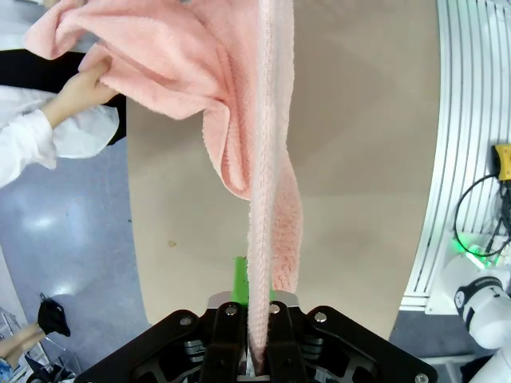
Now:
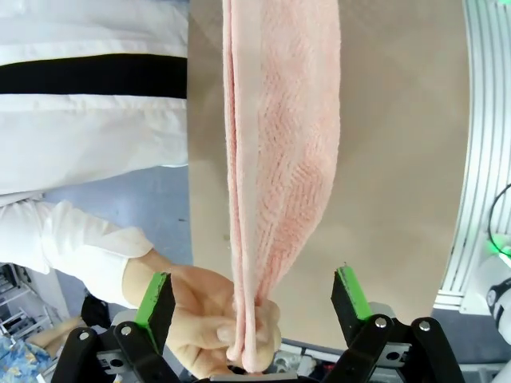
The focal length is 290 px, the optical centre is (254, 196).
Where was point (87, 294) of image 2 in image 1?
[43, 300]
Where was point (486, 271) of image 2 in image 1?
[453, 272]
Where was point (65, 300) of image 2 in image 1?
[21, 306]
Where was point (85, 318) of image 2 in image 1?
[42, 325]
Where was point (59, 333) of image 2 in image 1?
[17, 343]
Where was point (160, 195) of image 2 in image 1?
[109, 195]
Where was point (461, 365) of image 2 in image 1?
[427, 358]
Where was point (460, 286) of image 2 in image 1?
[424, 287]
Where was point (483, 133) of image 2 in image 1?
[449, 129]
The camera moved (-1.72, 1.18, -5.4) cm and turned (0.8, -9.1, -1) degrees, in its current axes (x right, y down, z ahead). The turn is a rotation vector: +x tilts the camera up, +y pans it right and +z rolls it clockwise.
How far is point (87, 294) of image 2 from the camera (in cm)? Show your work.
Match in image 1: (43, 300)
Lens distortion: too large to triangulate
Depth by eye ≈ 255.8 cm
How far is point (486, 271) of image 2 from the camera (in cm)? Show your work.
Match in image 1: (453, 272)
Lens distortion: too large to triangulate
Depth by eye ≈ 54.5 cm
